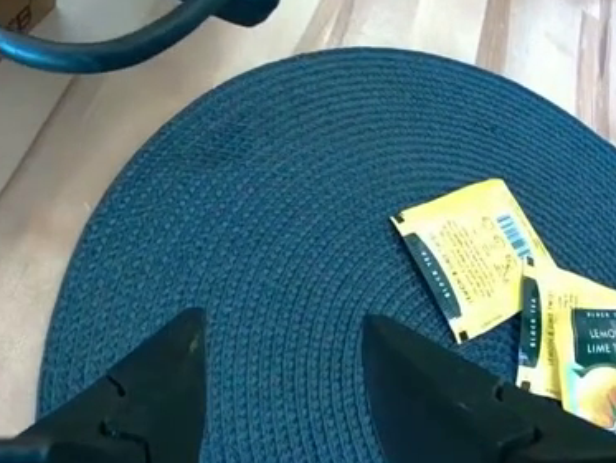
Operator: In this picture, how far from the camera is the packets at (537, 311)?
A. 160mm
B. 267mm
Robot: B. 267mm
Operator: Would you say the spot at pixel (577, 71) is behind the spot at pixel (479, 257), depth-wise, from the camera's view?
A. Yes
B. No
Robot: A. Yes
Operator: Give me the direct distance from the spot at pixel (479, 257) to the packets at (537, 311).
A. 95mm
B. 37mm
C. 59mm
Robot: B. 37mm
Operator: Give me the depth of the spot at pixel (199, 412).
A. 89mm
B. 43mm
C. 10mm
D. 21mm
Robot: A. 89mm
Operator: How much distance separates the camera from the spot at pixel (90, 376)?
A. 44mm
B. 183mm
C. 90mm
Robot: B. 183mm
Operator: Does the camera see the spot at pixel (151, 202) from a shorter distance than the spot at pixel (426, 310)?
A. No
B. Yes
Robot: B. Yes
Operator: the camera and the spot at pixel (23, 273) less than 400mm apart?
A. Yes
B. No
Robot: A. Yes
